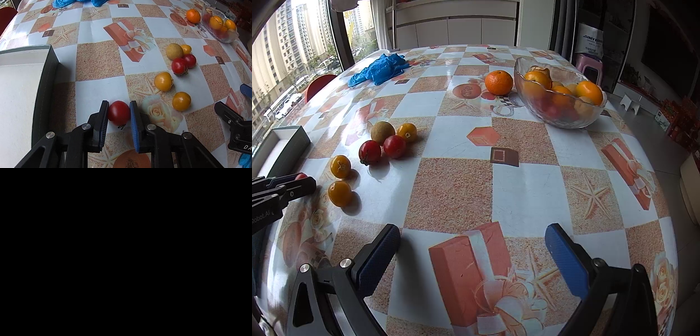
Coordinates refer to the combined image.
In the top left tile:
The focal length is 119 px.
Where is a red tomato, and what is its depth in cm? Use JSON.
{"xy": [118, 112], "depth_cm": 10.5}
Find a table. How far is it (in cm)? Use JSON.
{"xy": [97, 61], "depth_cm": 16.1}
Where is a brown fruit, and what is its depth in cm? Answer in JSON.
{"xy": [174, 51], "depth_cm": 15.0}
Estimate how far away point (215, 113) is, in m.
0.12
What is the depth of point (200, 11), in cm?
28.5
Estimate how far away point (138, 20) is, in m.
0.22
